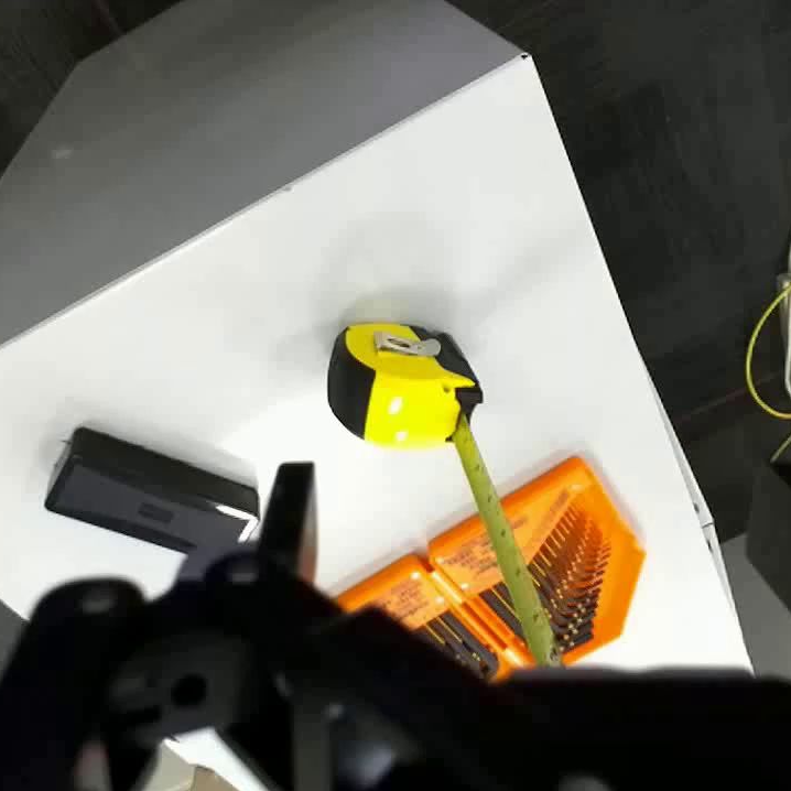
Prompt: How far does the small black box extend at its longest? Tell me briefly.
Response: around 5 inches

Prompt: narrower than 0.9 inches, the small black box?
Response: no

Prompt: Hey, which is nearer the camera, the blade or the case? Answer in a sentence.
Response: The blade is closer.

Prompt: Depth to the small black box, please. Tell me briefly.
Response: Roughly 19 inches.

